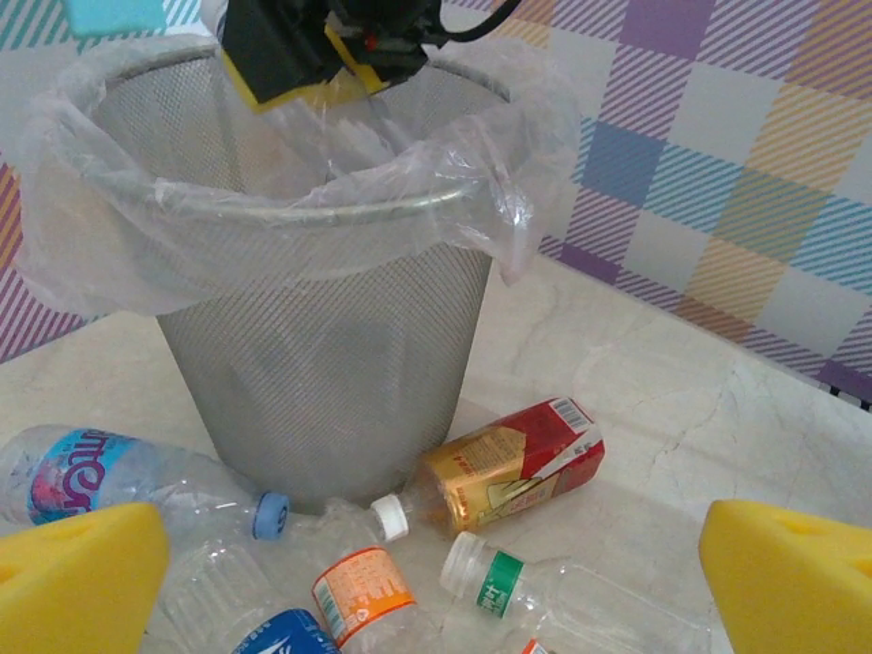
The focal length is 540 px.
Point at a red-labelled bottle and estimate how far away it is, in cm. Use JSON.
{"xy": [511, 465], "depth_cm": 38.7}
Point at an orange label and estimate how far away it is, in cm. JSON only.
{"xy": [361, 594], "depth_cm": 31.7}
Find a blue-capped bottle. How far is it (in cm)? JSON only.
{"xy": [111, 477], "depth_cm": 35.4}
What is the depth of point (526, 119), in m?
0.279
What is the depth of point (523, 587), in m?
0.344
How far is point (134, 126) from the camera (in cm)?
32.7
